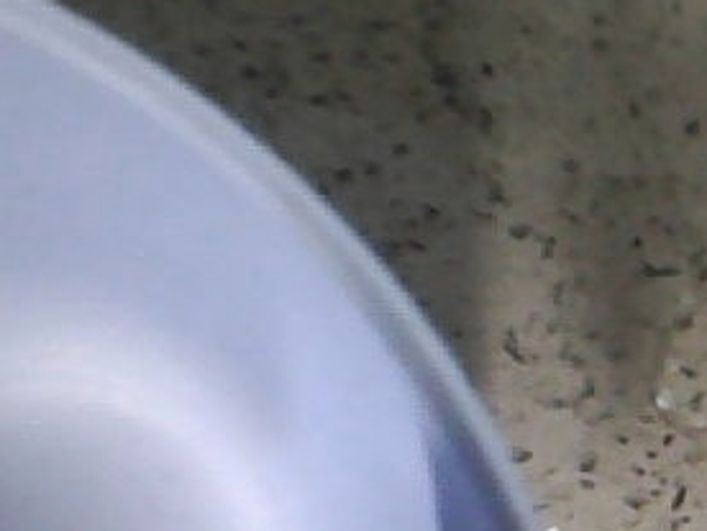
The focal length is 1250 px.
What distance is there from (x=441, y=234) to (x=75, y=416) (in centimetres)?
5.2

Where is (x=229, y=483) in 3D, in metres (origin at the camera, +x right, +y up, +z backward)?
(-0.015, -0.027, -0.158)

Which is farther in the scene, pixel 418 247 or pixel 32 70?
pixel 418 247

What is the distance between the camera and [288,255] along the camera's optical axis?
5.87 inches

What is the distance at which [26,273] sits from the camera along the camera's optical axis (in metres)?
0.157

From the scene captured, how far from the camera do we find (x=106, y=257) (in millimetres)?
154

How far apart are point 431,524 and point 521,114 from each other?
0.054 m

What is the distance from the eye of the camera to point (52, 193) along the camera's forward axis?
0.150 meters

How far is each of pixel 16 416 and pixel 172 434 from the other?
2.0 cm

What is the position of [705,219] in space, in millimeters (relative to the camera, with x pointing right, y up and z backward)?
(45, 6, -156)

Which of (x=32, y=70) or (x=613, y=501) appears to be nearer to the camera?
(x=32, y=70)

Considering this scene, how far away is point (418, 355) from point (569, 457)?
0.027 metres

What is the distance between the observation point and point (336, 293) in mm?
148

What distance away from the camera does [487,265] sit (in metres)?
0.162

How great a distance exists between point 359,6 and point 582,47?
0.095 ft

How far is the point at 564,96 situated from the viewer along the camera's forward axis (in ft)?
0.523

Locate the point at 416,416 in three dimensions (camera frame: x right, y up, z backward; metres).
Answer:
(0.007, -0.017, -0.145)

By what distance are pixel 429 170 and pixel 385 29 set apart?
1.9cm

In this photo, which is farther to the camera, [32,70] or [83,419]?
[83,419]

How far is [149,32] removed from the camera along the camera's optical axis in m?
0.169

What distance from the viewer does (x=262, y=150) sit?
154mm
